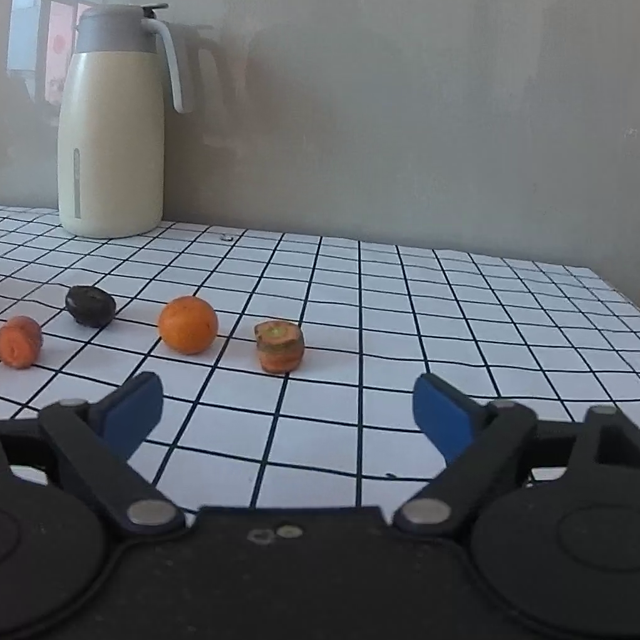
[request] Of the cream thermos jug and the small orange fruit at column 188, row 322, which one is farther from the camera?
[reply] The cream thermos jug is the more distant one.
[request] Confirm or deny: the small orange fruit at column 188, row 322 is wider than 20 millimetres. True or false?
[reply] True.
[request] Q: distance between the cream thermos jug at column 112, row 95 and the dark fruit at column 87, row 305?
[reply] I'd say 265 millimetres.
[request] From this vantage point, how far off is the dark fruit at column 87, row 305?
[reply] The dark fruit at column 87, row 305 sits about 315 millimetres away.
